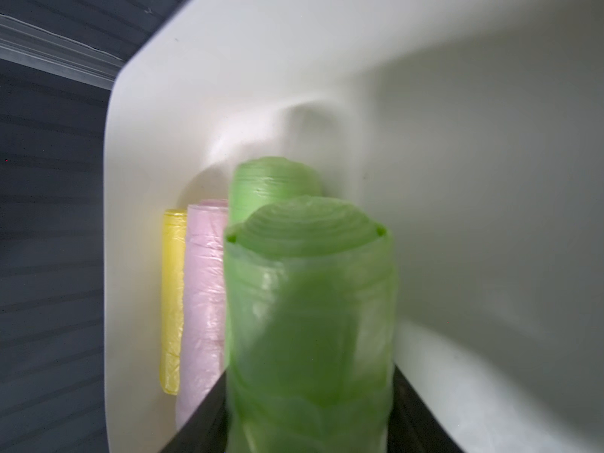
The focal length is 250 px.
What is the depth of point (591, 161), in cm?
7.0
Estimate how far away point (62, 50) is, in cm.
40.6
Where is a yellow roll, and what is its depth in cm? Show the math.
Location: (175, 216)
Opposite edges: (168, 393), (175, 209)
Span in the image = sqrt((175 - 168)^2 + (393 - 209)^2) = 184 px
Physical span ≈ 12.7 cm
Distance = focal length * physical span / span in the image = 250 * 12.7 / 184 = 17.3 cm
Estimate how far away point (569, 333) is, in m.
0.077
